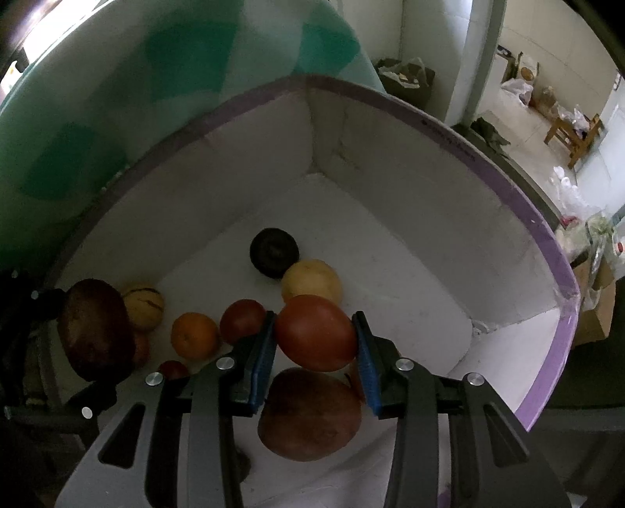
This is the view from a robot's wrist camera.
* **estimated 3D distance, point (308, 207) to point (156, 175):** 0.137 metres
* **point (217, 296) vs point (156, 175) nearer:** point (156, 175)
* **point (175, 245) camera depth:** 0.189 metres
